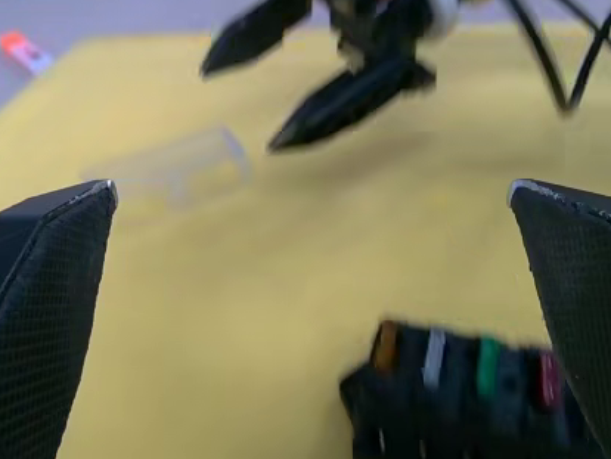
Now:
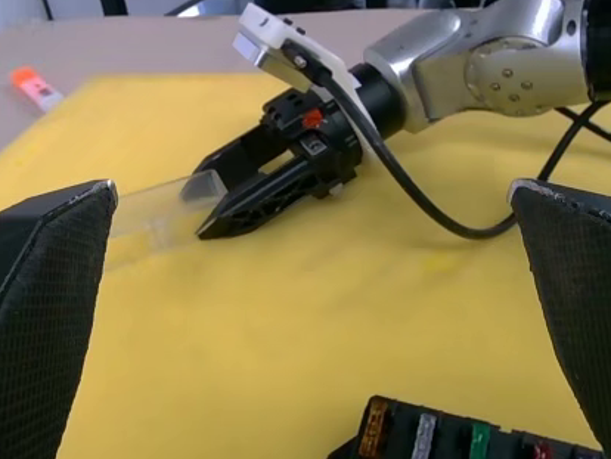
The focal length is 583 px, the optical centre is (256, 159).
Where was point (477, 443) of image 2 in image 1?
[486, 356]
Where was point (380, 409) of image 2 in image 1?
[391, 330]
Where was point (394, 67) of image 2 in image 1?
moved
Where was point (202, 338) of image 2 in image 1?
[210, 280]
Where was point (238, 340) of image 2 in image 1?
[246, 280]
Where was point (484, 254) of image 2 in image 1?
[483, 192]
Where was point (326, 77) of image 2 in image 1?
moved
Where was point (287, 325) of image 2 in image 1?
[293, 264]
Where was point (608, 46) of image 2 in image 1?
moved
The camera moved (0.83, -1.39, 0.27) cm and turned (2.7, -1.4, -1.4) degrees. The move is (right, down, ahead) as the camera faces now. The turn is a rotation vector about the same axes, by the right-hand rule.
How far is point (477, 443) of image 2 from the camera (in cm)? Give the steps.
Match in image 1: (486, 356)
Lens distortion: small
Without the rotation = (486, 356) rotated by (-2.7, 1.4, 1.4) degrees = (501, 395)
Disparity in y = 395 - 443 = -48 px
Pixels from centre = 395 - 159 = 236 px
Depth = (focal length × move down - pixels from centre × move ahead) / disparity = (583 × (-1.39) - 236 × 0.27) / (-48) = (-810.37 - 63.72) / (-48) = -874.09 / (-48) = 18.2 cm
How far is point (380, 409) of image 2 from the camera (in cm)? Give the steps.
Match in image 1: (391, 330)
Lens distortion: small
Without the rotation = (391, 330) rotated by (-2.7, 1.4, 1.4) degrees = (404, 365)
Disparity in y = 365 - 409 = -44 px
Pixels from centre = 365 - 159 = 206 px
Depth = (focal length × move down - pixels from centre × move ahead) / disparity = (583 × (-1.39) - 206 × 0.27) / (-44) = (-810.37 - 55.62) / (-44) = -865.99 / (-44) = 19.7 cm
